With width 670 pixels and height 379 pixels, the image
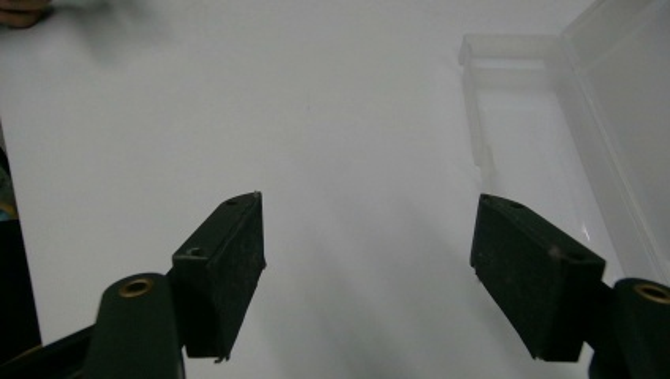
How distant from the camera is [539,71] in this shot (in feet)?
0.885

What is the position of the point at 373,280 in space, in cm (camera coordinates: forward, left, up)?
(18.4, -2.1, -4.9)

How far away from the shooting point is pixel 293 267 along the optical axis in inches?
7.48

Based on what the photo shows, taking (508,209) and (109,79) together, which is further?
(109,79)

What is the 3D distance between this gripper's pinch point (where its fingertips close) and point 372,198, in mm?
101

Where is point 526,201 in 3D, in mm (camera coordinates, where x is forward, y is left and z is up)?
(206, -116, -7)

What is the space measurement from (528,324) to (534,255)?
1.6 cm

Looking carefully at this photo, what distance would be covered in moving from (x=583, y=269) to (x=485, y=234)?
0.030 m

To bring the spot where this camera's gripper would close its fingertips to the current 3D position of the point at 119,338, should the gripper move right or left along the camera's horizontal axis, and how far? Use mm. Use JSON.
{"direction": "left", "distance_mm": 42}

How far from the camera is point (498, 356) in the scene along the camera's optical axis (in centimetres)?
16.1

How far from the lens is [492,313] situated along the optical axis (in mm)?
172

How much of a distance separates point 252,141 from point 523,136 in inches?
7.42

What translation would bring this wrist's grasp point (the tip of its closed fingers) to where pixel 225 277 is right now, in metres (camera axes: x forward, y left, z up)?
(-0.040, 0.032, -0.012)

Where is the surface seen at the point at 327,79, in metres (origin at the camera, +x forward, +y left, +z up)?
(0.277, 0.005, 0.088)

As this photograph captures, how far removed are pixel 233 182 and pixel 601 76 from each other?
28.2 cm

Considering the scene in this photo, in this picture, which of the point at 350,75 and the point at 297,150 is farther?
the point at 350,75

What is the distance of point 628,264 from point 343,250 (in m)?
0.152

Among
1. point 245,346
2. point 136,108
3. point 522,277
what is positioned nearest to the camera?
point 522,277

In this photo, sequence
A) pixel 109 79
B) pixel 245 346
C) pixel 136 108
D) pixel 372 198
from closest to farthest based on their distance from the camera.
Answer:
pixel 245 346, pixel 372 198, pixel 136 108, pixel 109 79

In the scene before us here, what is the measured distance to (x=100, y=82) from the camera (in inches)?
11.39

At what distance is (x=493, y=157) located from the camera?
0.226 m

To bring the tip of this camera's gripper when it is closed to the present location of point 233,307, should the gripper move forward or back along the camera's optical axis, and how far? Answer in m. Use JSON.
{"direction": "back", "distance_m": 0.035}

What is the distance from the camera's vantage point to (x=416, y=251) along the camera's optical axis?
0.629ft

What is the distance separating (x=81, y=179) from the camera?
23.2cm

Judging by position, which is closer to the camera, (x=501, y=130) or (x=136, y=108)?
(x=501, y=130)

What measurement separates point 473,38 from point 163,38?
0.283 meters

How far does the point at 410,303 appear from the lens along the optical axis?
0.579ft
